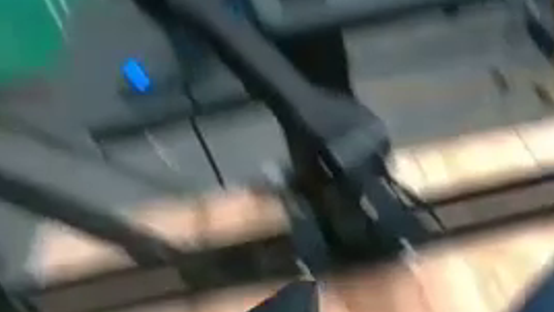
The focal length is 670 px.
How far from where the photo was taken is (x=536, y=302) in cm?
34.9

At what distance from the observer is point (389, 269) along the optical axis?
67.8 cm

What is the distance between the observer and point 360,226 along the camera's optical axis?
681 millimetres

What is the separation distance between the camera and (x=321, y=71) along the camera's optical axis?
3.172 ft

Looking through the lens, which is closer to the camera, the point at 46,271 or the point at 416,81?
the point at 46,271

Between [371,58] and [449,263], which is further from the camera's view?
[371,58]

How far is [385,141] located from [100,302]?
337 millimetres

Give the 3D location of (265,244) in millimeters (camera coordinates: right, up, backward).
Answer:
(-10, -96, -731)

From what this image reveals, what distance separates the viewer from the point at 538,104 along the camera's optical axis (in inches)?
93.86

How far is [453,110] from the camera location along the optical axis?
246.4cm

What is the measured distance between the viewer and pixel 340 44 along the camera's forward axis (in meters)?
0.956

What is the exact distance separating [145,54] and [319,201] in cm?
55.9

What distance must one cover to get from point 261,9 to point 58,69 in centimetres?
37.3

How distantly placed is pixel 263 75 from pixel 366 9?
33.1cm

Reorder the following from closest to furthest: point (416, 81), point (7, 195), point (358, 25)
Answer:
point (7, 195), point (358, 25), point (416, 81)

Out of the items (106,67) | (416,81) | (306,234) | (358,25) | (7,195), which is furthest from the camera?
(416,81)

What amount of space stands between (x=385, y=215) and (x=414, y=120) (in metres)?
1.833

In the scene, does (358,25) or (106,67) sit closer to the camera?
(358,25)

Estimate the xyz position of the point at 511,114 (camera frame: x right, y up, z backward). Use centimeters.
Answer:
(85.9, 15.4, -236.8)

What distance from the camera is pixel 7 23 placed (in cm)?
351.1

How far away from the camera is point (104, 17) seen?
4.377 ft

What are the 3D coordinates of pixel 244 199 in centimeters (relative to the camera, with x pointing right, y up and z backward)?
(-3.6, -5.4, -84.1)

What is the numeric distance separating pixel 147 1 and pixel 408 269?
0.377m
